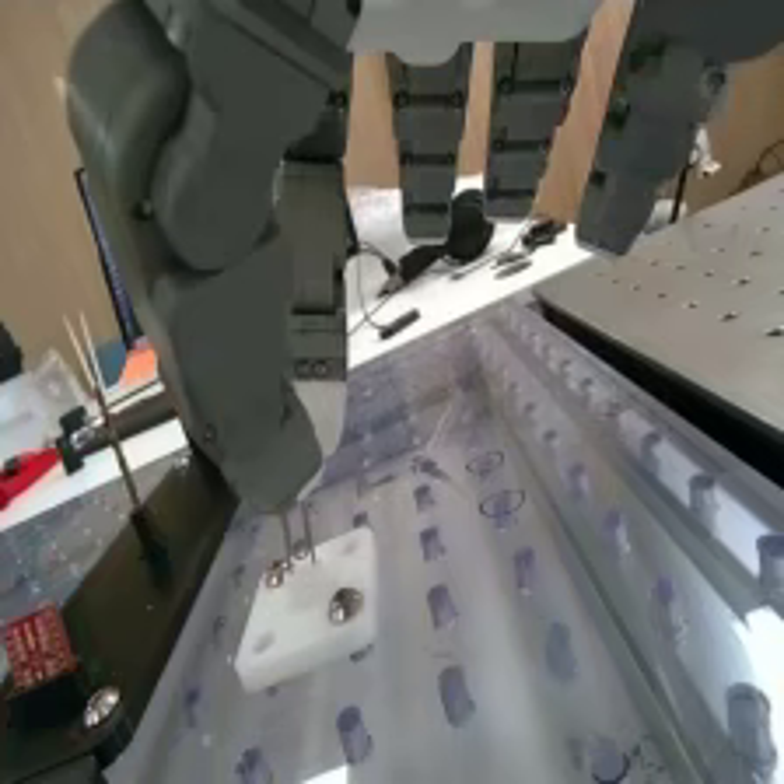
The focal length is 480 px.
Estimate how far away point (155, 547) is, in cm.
21.4
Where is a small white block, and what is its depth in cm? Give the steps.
Pixel: (288, 631)
Edges: (242, 640), (377, 582)
Size in the image = √((377 − 242)² + (640 − 582)²) = 147 px
Physical size ≈ 4.1 cm
Distance from the camera = focal length × physical size ÷ size in the image = 480 × 4.1 ÷ 147 = 13.4 cm
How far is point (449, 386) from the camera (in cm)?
25.7
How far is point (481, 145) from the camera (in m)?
2.343
